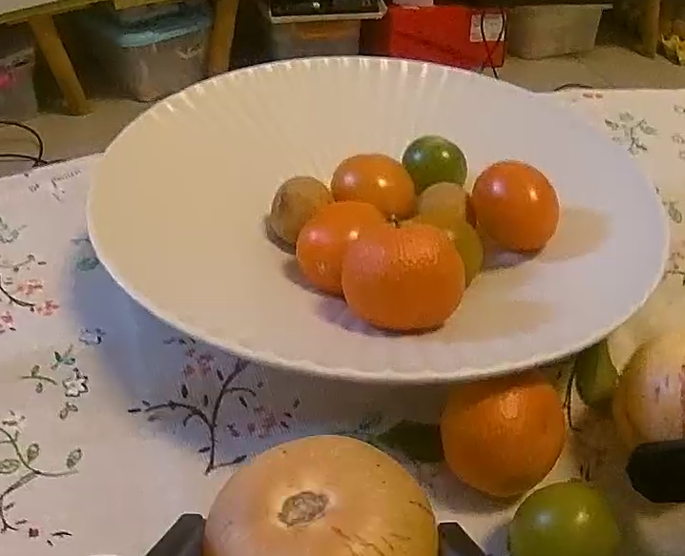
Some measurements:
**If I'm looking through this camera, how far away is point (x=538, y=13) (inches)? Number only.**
46.8

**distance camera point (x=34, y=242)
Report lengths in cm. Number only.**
28.5

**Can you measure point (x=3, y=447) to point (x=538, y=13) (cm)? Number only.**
121.1

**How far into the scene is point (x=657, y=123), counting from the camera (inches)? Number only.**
15.2

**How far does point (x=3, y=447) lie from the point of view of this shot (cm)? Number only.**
20.2

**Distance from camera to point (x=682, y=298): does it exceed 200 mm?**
Yes

